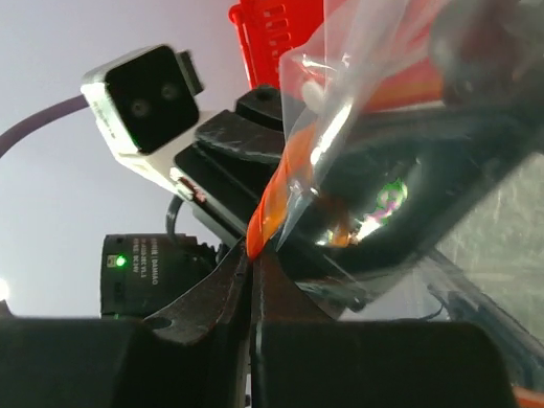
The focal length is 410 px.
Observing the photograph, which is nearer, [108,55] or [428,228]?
[428,228]

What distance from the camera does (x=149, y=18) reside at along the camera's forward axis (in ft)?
2.39

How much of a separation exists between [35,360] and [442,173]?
0.406 feet

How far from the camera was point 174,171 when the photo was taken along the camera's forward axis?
0.584 ft

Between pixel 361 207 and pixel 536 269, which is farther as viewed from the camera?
pixel 536 269

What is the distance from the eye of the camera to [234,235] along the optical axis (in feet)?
0.56

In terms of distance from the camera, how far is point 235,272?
0.351 feet

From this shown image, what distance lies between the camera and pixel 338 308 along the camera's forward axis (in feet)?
0.54

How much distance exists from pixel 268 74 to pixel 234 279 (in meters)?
0.39

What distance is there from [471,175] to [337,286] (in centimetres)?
6.6

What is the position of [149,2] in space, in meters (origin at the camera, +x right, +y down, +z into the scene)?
(-0.220, -0.360, 0.721)

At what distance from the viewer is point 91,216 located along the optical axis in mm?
820

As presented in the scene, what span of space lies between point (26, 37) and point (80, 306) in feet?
1.77

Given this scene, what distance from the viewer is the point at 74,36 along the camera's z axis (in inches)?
28.77

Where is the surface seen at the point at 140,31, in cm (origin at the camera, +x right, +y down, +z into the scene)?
(-23.8, -31.2, 73.3)

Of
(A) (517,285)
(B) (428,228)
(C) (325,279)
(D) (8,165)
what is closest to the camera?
(B) (428,228)

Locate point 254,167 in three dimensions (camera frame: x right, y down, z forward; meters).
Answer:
(-0.007, -0.015, 0.172)

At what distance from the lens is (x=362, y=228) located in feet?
0.50

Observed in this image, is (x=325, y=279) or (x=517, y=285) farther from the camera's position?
(x=517, y=285)

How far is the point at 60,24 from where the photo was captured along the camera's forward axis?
28.55 inches

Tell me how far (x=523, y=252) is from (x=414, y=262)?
0.35 m

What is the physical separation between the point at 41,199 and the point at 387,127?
84.0 centimetres

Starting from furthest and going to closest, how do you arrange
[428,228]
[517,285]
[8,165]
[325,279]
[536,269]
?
[8,165] > [517,285] > [536,269] > [325,279] > [428,228]
